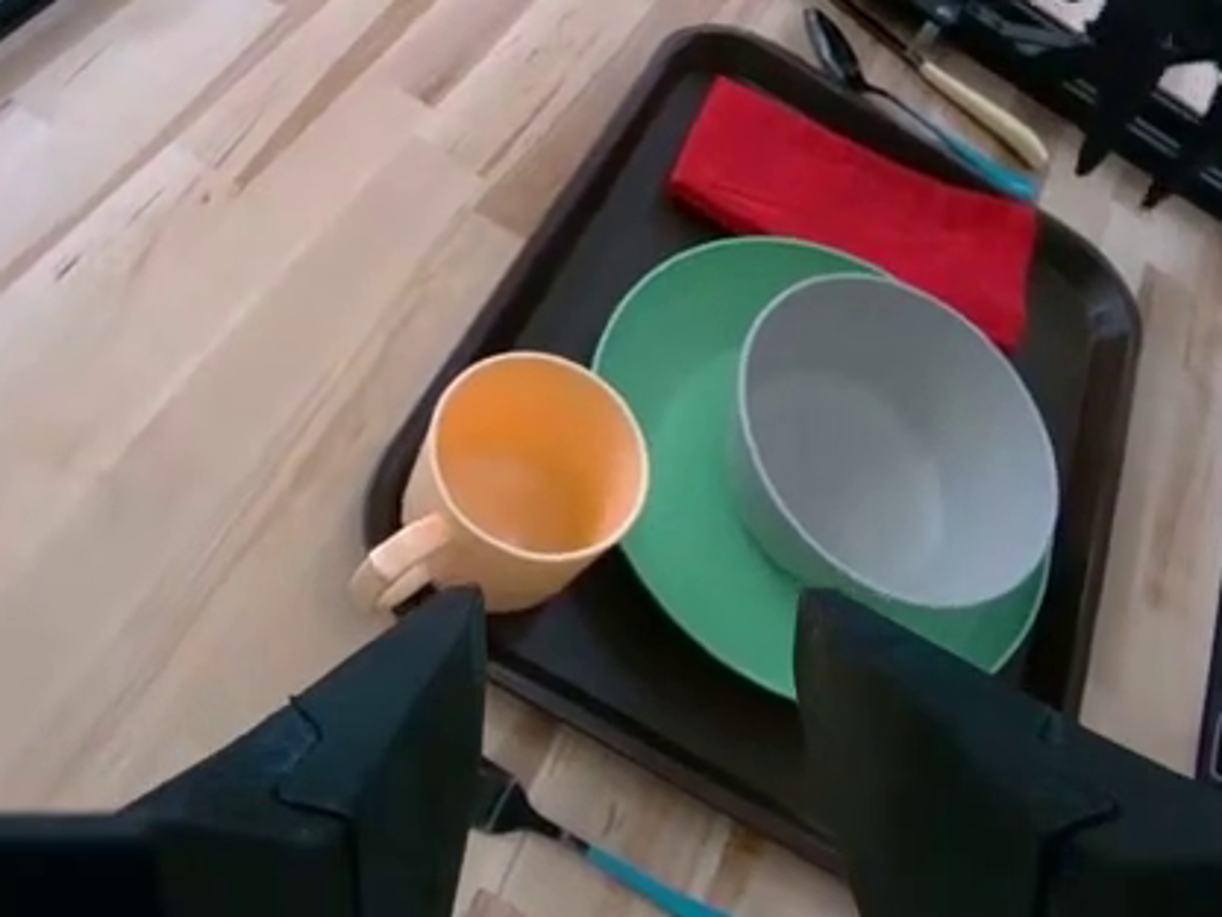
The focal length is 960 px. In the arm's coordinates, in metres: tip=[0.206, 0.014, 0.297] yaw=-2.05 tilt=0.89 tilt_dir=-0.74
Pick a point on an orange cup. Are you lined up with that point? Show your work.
Orange cup: pixel (524, 492)
Where the gripper would land, going straight down: (357, 884)
Offset right in the image ≈ 0.055 m
Offset up in the image ≈ 0.166 m
Image right, in the arm's axes = (cos(yaw), sin(yaw)) = (cos(-2.05), sin(-2.05)) = (-0.461, -0.887)
Image up, in the arm's axes = (-sin(yaw), cos(yaw)) = (0.887, -0.461)
Move = offset right · image right + offset up · image up = 0.055 · (-0.461, -0.887) + 0.166 · (0.887, -0.461) = (0.122, -0.125) m
Goal = tip + move = (0.206, 0.014) + (0.122, -0.125) = (0.328, -0.111) m
Distance to move = √(0.122² + (-0.125)²) = 0.175 m
Lined up (within 0.02 m)? 0.175 ≥ 0.02, so no
